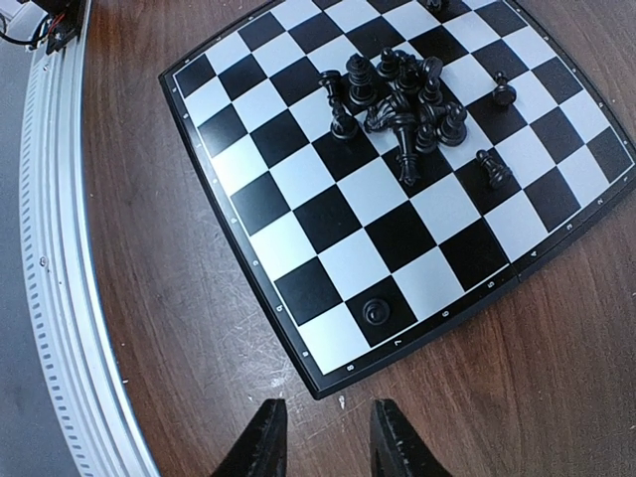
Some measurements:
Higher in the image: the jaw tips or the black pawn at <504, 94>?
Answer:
the black pawn at <504, 94>
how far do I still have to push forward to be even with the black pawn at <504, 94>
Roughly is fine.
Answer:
approximately 5 inches
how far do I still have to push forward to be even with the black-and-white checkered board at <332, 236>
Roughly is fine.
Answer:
approximately 5 inches
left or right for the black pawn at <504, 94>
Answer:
right
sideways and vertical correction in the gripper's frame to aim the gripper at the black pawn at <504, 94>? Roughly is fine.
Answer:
4 inches right and 4 inches up
